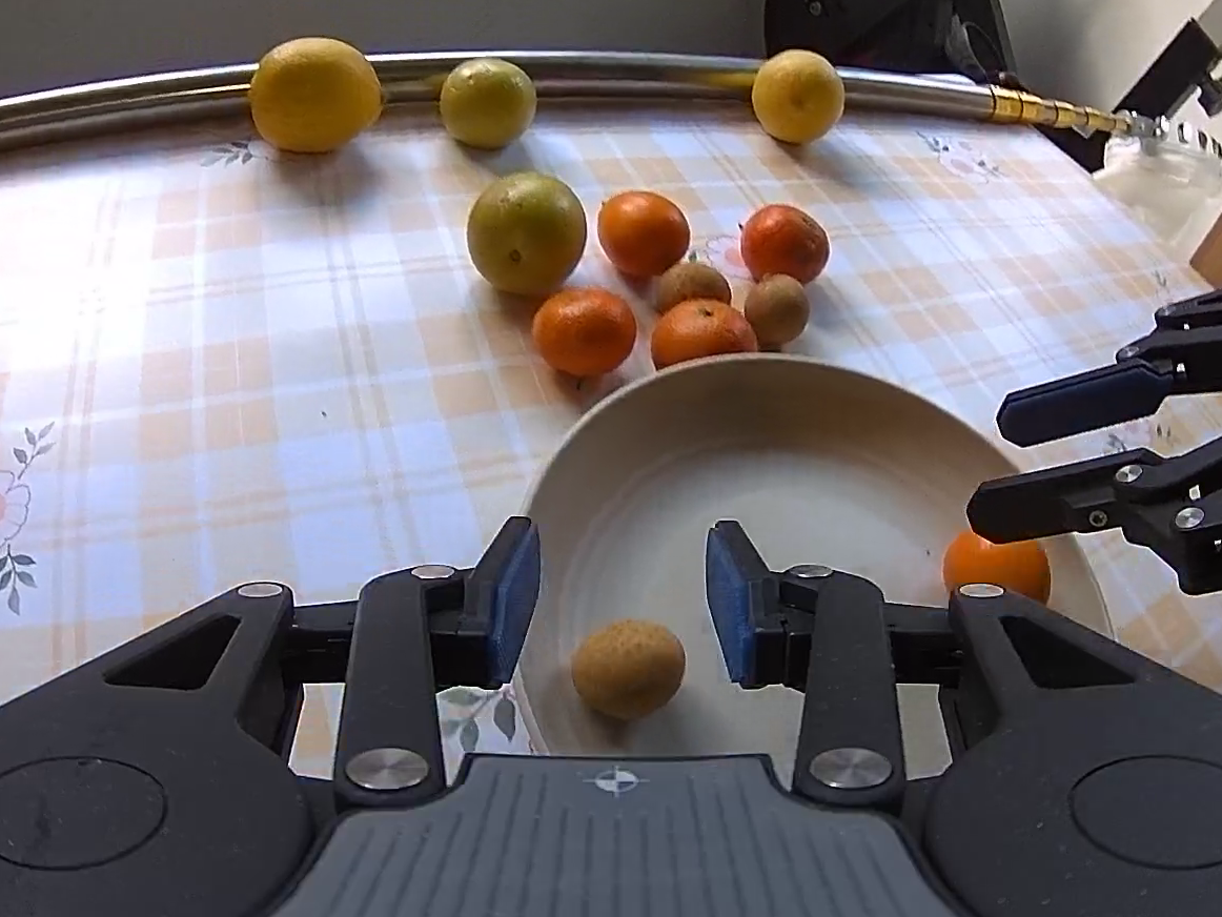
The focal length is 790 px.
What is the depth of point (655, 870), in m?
0.049
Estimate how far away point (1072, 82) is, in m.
1.163
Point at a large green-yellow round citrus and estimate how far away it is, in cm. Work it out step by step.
Position in the image: (525, 221)
Opposite edges: (527, 171), (527, 294)
Apparent size = 294 - 171 = 123 px
Actual size ≈ 4.7 cm
Distance from the camera = focal length · actual size / apparent size = 790 · 4.7 / 123 = 30.2 cm
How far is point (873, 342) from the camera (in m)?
0.336
